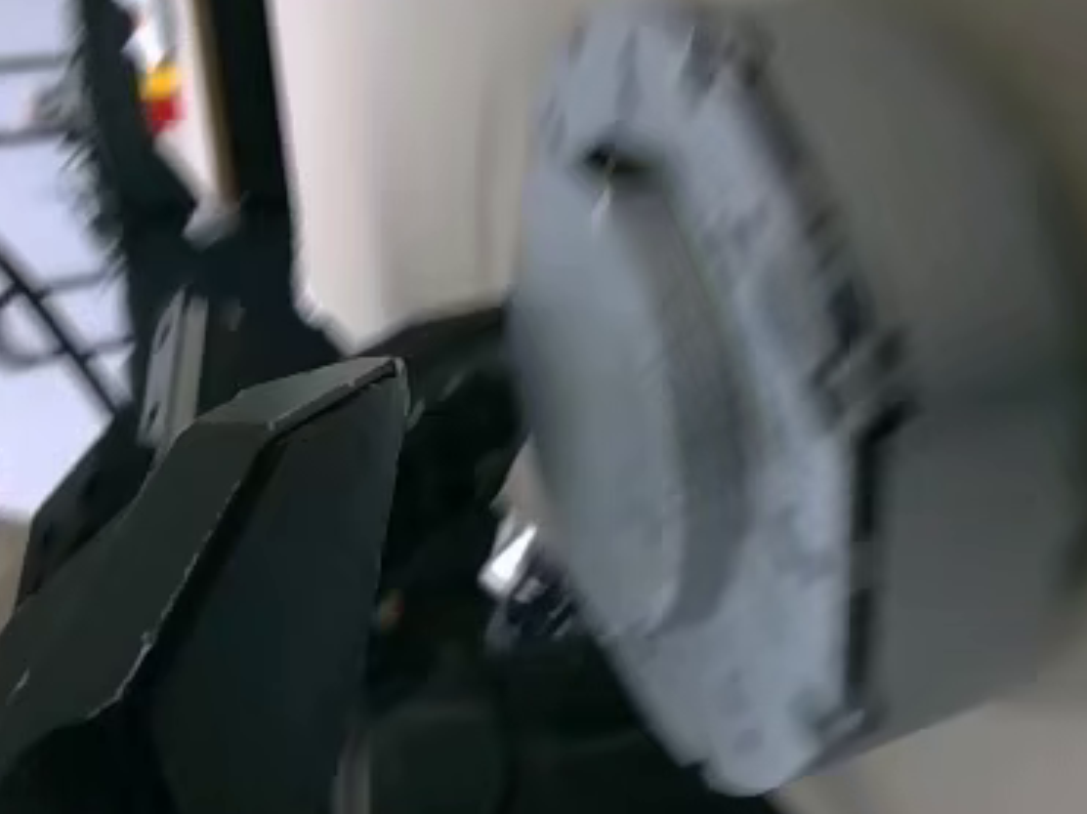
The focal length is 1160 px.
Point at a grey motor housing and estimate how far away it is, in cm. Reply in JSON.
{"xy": [801, 346], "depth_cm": 9.2}
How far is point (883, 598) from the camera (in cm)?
9.3
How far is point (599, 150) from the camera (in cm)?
12.5
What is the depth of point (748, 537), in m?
0.11
